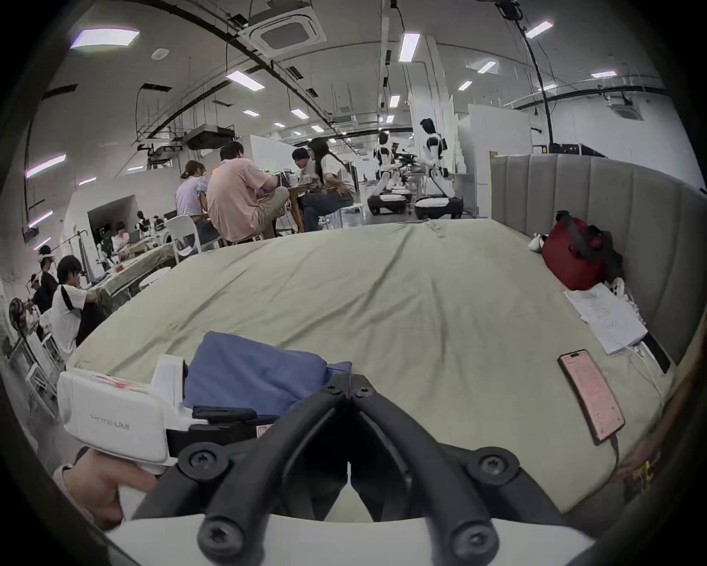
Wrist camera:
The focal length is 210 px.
If you measured from the camera, would the point at (241, 241) or the point at (531, 333) be closer?
=> The point at (531, 333).
Find the real distance, not the image one, between the point at (436, 149) and the point at (531, 333).
=> Around 2.83 meters.
Tell me which of the point at (304, 221) and the point at (277, 154) is more distant from the lens.
=> The point at (277, 154).
Judging by depth only, is the point at (436, 149) nearer to the viewer than the point at (183, 344)? Yes or no?
=> No.
Give an estimate of the distance between the point at (277, 154) and the point at (304, 221).
=> Around 6.01 meters.
Tell me how far it is between the point at (472, 143) and the point at (183, 344).
=> Around 3.56 meters.
